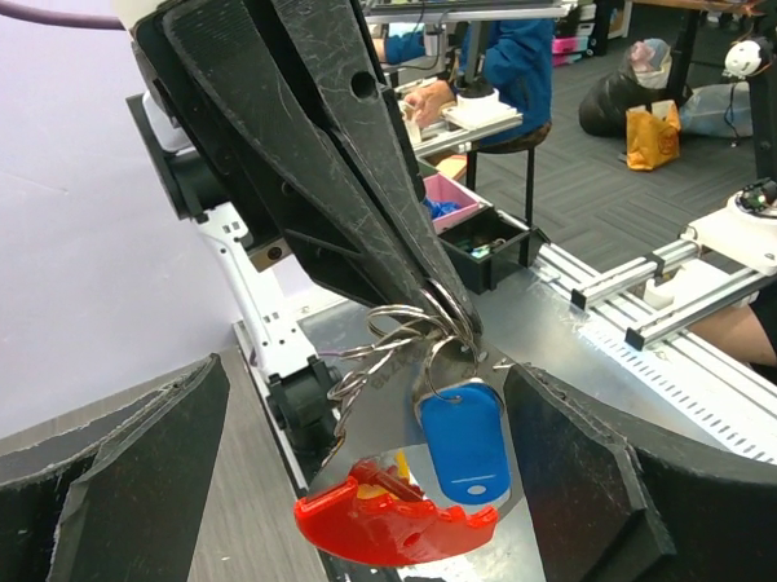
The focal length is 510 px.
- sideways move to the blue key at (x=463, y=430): 0.027 meters right
